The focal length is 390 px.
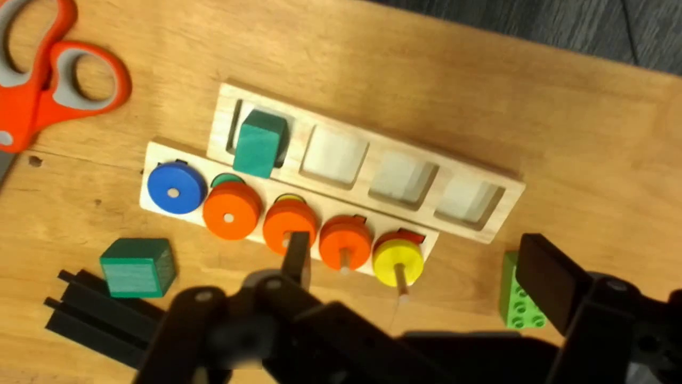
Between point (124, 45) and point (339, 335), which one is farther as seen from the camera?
point (124, 45)

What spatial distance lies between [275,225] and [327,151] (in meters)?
0.062

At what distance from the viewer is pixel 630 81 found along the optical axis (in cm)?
25.4

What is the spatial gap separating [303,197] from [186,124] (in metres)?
0.094

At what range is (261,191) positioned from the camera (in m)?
0.276

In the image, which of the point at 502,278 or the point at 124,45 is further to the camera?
the point at 502,278

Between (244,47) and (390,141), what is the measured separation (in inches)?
4.37

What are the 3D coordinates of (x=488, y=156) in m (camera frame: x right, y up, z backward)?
(0.104, 0.027, -0.277)

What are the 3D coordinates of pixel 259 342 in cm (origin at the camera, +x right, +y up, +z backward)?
(-2.4, -4.4, -11.5)

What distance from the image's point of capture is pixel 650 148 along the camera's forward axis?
10.78 inches

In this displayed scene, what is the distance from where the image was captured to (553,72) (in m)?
0.253

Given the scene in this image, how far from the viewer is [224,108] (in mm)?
249

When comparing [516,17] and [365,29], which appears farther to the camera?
[516,17]

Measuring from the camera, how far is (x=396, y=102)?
10.31 inches

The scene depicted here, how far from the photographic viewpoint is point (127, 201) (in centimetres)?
29.2

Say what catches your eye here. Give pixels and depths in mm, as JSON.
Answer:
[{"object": "round yellow block", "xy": [387, 261], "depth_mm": 279}]

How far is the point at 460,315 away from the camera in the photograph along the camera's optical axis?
13.40 inches

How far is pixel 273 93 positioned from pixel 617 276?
1.017 ft
